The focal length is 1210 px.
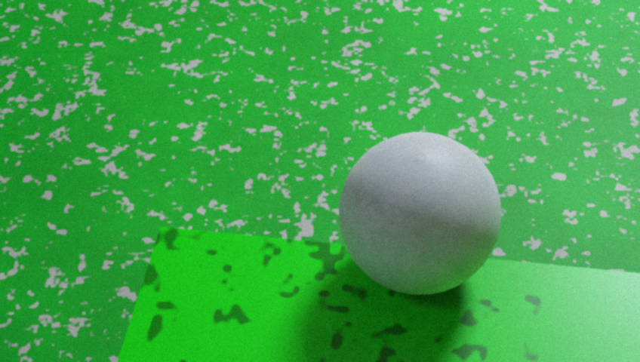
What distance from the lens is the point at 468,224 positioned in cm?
33.0

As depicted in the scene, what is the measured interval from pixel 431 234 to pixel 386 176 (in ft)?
0.066

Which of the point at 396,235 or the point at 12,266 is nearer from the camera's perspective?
the point at 396,235

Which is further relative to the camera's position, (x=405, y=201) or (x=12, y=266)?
(x=12, y=266)

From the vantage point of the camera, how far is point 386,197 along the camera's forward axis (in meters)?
0.330

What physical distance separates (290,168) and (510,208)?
0.073 m

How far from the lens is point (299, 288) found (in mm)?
362

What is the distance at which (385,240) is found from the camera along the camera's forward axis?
33.0 centimetres

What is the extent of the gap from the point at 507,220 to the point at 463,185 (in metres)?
0.053

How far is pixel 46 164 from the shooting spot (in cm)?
40.1

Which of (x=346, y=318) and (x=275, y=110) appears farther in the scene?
(x=275, y=110)

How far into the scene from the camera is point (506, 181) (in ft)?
1.280

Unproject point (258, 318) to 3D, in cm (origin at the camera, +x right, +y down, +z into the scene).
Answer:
(-1.8, 4.0, 35.5)

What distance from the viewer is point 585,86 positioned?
0.420 metres

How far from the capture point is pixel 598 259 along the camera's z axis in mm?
367

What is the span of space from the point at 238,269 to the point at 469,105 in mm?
104

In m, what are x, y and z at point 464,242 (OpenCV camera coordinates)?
(0.040, 0.017, 0.330)
